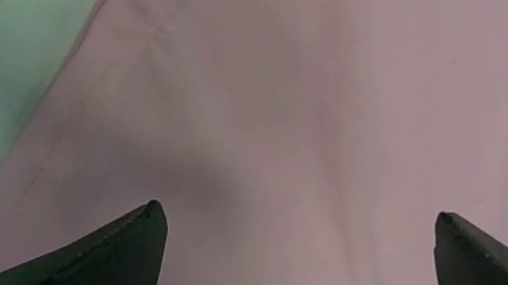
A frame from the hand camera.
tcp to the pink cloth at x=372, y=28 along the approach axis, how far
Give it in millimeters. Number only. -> 138
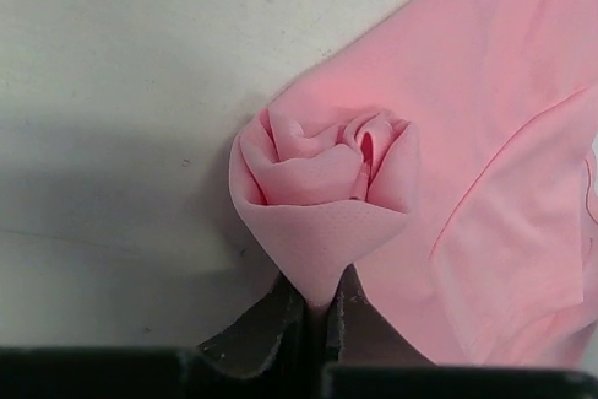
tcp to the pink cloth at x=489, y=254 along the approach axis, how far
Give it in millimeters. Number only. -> 54
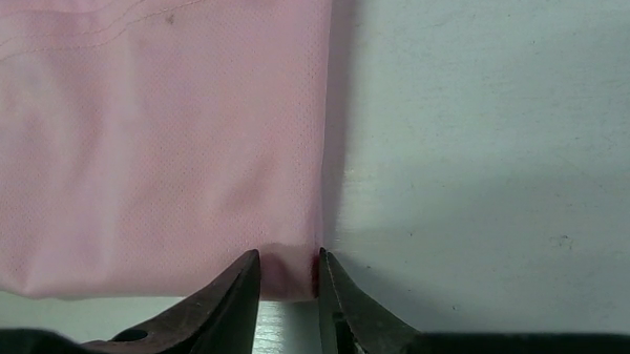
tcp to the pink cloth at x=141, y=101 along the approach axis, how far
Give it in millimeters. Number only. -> 68
